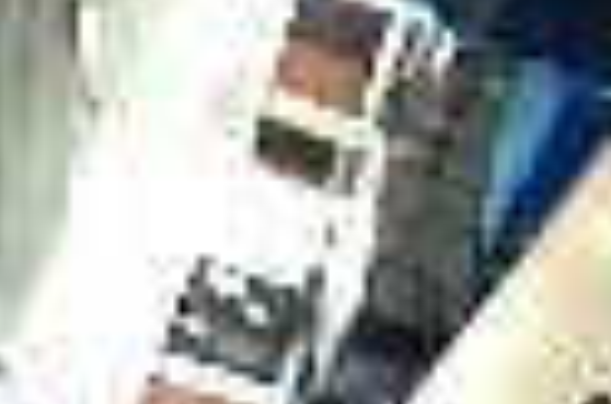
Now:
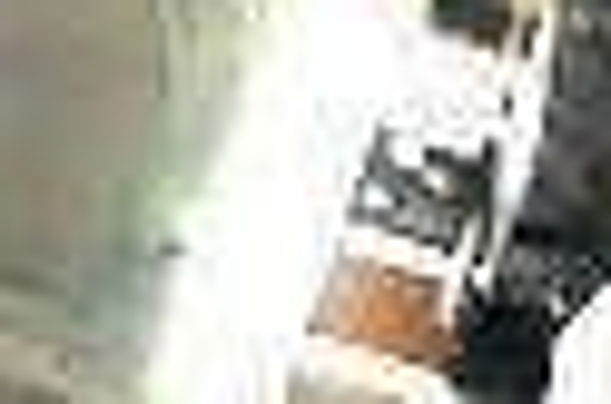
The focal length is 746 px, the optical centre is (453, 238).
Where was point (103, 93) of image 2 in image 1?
out of view
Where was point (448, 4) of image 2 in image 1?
[274, 138]
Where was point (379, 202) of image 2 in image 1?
[197, 330]
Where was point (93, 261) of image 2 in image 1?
out of view
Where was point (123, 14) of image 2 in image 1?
out of view
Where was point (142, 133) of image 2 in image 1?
out of view
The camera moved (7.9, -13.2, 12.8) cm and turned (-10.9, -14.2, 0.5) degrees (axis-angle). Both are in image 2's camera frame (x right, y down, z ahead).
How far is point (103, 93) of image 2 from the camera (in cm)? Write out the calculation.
Match in image 1: out of view, so can't triangulate
Estimated depth ≈ 406.6 cm
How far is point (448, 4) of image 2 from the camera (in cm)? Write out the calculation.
Match in image 1: (274, 138)
Lens distortion: small
Corrected for the turn = (274, 138) rotated by (10.9, 14.2, -0.5) degrees = (458, -7)
Parallax in y = -7 - 4 = -11 px
Pixels from centre = -7 - 238 = -245 px
Depth = (focal length × move down - pixels from centre × move ahead) / parallax = (746 × (-13.2) - (-245) × 12.8) / (-11) = (-9847.2 - (-3136)) / (-11) = -6711.2 / (-11) = 610.1 cm
